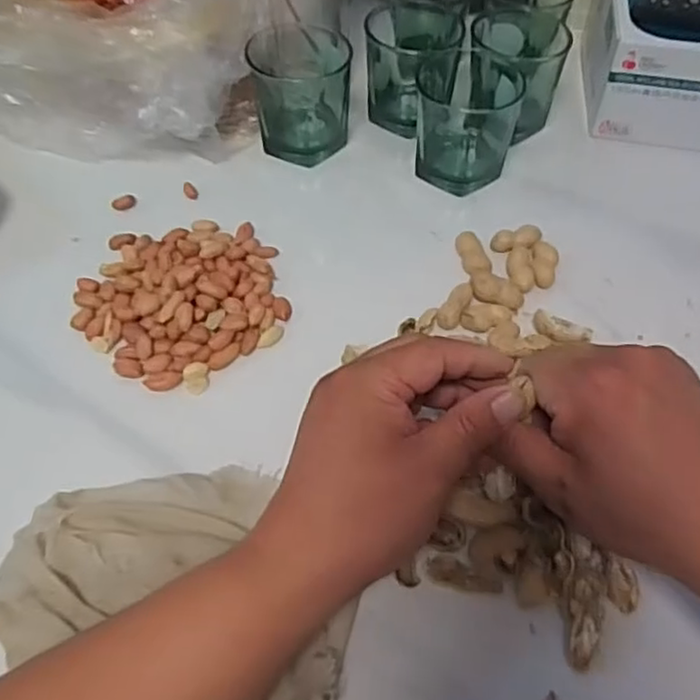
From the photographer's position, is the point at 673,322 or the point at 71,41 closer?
the point at 673,322

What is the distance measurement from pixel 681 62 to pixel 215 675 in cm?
49.4

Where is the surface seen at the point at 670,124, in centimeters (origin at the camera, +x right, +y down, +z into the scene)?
(25.6, -18.1, 50.9)

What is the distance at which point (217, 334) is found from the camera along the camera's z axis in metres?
0.401

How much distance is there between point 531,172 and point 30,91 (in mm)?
383

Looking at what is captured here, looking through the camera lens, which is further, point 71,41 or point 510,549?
point 71,41

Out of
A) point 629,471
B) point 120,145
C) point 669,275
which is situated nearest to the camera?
point 629,471

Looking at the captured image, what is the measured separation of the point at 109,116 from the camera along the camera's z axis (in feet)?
1.587

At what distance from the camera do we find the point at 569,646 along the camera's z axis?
0.313 m

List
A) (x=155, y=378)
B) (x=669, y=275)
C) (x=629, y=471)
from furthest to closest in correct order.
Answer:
(x=669, y=275) > (x=155, y=378) > (x=629, y=471)

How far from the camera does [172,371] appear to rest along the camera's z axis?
39.3 centimetres

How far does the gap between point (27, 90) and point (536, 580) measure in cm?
47.5

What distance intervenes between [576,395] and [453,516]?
0.337ft

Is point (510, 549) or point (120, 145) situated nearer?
point (510, 549)

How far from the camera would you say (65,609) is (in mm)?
302

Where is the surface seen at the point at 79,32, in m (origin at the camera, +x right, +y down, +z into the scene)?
(-0.190, -0.224, 0.464)

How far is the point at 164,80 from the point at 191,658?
1.247 ft

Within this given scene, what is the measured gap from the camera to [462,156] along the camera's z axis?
0.494 meters

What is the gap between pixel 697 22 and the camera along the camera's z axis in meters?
0.467

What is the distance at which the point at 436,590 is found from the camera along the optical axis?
13.06 inches

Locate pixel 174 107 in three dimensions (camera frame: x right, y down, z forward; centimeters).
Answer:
(-12.4, -17.3, 46.9)

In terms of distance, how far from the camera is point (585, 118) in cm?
54.8

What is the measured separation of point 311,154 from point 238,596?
359 mm
